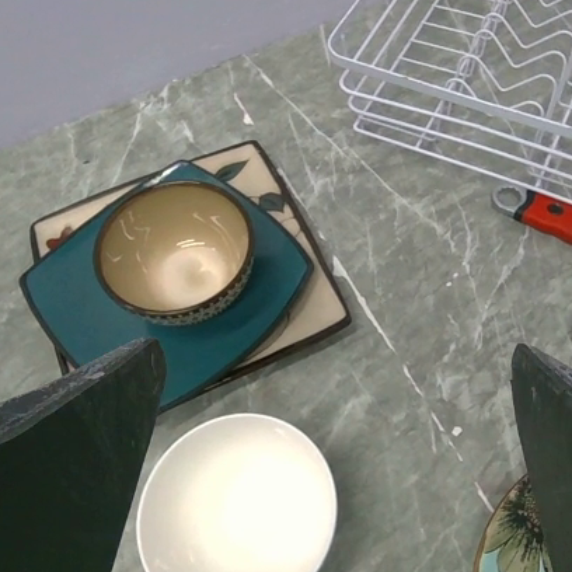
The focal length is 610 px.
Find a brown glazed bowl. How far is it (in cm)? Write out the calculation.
Position in the image: (174, 250)
Edges: (94, 253), (253, 253)
Size in the image = 253 − 94 = 159 px
True size ≈ 11.0 cm
Depth = focal length × true size / size in the image = 610 × 11.0 / 159 = 42.2 cm
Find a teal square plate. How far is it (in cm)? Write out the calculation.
Position in the image: (87, 324)
Edges: (73, 365), (262, 211)
Size in the image = √((262 − 73)² + (365 − 211)²) = 244 px
True size ≈ 18.6 cm
Depth = focal length × true size / size in the image = 610 × 18.6 / 244 = 46.5 cm
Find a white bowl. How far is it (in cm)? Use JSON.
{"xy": [236, 523], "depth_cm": 38.8}
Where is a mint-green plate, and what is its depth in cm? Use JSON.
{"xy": [512, 565], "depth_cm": 38.4}
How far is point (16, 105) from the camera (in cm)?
56.2
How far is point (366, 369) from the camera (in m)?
0.463
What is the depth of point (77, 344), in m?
0.442
